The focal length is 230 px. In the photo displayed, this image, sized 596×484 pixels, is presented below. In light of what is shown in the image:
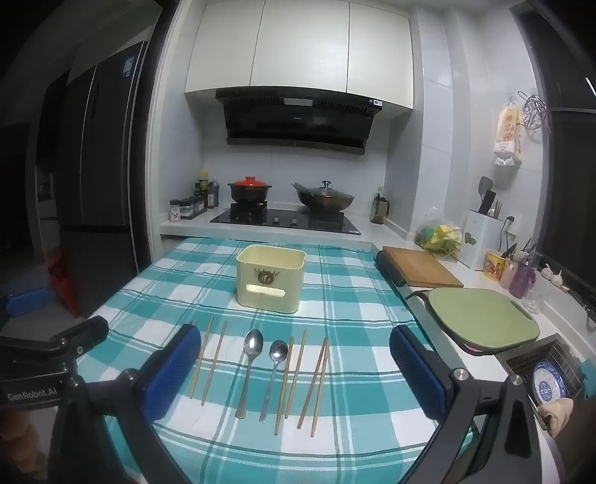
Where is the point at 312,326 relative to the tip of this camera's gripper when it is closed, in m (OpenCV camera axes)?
(0.042, 0.125, 0.392)

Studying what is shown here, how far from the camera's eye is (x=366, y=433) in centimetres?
26.1

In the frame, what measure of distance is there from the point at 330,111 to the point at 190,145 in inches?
33.61

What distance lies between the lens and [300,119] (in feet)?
3.80

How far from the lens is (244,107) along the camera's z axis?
1094mm

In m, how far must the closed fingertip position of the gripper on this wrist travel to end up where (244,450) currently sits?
0.26

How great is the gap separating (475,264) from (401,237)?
44.2cm

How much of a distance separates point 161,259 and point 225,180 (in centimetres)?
88.8

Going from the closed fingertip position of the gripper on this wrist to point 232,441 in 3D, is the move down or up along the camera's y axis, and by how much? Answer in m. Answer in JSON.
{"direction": "down", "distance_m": 0.223}

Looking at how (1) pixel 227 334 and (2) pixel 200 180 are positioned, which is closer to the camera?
(1) pixel 227 334

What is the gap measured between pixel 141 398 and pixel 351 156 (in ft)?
5.18

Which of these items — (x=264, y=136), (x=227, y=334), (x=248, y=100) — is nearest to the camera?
(x=227, y=334)

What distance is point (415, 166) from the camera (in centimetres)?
99.1

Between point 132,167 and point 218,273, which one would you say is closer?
point 218,273

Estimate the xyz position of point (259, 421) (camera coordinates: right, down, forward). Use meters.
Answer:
(-0.053, 0.248, 0.279)

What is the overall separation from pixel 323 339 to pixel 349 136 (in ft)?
3.95

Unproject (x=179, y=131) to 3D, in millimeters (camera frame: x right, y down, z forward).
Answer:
(-628, -691, 1000)

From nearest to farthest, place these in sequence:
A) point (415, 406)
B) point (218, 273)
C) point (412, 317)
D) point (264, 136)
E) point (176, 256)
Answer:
point (415, 406), point (412, 317), point (218, 273), point (176, 256), point (264, 136)

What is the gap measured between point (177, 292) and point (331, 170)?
48.42 inches

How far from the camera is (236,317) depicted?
1.713 feet

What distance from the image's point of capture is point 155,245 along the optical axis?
0.98m

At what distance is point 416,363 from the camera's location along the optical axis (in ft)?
0.27

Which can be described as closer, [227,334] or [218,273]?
[227,334]

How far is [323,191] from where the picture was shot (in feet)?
3.86

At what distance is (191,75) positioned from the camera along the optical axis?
34.47 inches

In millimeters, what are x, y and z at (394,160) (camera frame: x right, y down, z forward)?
(629, -612, 1250)

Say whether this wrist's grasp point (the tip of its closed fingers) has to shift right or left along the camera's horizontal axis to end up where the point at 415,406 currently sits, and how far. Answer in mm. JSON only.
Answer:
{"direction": "right", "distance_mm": 214}
